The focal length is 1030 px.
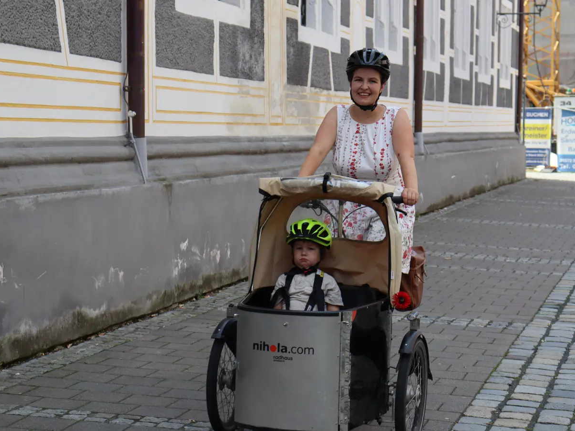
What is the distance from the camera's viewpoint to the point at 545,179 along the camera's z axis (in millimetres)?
26556

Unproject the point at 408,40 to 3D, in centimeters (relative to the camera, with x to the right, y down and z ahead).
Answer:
(194, -281, 1663)

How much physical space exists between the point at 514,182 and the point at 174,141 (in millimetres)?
17368

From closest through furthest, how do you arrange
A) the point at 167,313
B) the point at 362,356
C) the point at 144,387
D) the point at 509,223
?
the point at 362,356 → the point at 144,387 → the point at 167,313 → the point at 509,223

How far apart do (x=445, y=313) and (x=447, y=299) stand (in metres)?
0.69

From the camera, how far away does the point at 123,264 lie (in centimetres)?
748

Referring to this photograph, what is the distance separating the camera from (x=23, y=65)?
22.0 ft

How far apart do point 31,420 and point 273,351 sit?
146cm

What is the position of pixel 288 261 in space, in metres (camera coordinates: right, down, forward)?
(0.00, 0.22, 5.05)

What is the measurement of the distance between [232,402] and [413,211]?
1.34 m

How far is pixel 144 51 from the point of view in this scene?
8.18 m

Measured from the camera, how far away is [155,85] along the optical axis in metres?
8.44

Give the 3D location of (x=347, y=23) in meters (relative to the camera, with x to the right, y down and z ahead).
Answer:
(0.78, -2.48, 13.34)

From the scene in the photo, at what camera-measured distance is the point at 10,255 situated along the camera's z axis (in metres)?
6.13

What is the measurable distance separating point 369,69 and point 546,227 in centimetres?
1014

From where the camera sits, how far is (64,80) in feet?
23.7

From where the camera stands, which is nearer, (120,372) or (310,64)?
(120,372)

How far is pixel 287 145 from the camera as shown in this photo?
437 inches

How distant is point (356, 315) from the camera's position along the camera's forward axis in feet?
14.6

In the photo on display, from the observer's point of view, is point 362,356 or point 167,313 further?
point 167,313

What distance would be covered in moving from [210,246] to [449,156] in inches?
389

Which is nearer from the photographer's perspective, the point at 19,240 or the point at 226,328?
the point at 226,328

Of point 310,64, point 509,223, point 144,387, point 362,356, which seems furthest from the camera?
point 509,223
